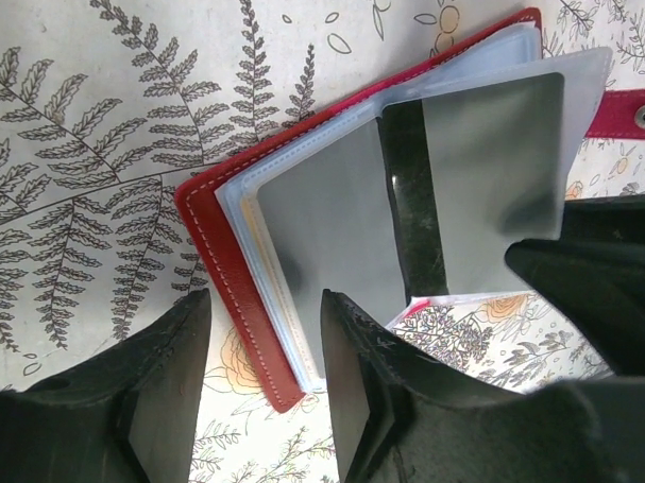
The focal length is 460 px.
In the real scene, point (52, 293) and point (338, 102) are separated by 0.11 m, point to point.
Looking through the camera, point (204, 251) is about 0.14 m away.
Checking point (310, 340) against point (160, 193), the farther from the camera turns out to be point (310, 340).
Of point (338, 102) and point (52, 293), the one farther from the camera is point (338, 102).
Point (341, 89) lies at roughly 0.15 m from the camera.
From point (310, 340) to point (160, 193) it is 0.08 m.
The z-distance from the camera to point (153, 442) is 0.07 m.
